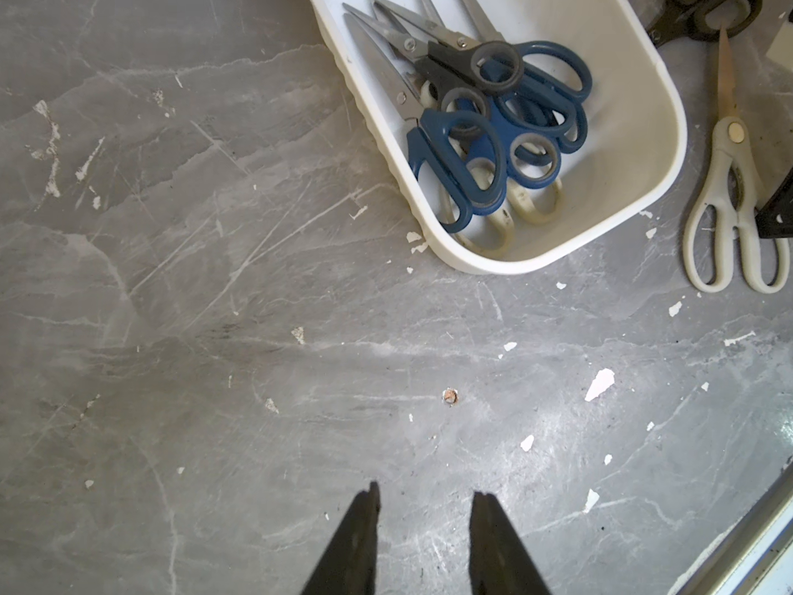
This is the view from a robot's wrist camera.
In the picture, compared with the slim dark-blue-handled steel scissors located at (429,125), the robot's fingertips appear lower.
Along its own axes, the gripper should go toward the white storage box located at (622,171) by 13 cm to the right and 5 cm up.
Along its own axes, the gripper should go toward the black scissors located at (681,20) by 20 cm to the right and 14 cm up.
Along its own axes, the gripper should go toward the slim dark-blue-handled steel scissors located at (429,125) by 1 cm to the right and 8 cm up.
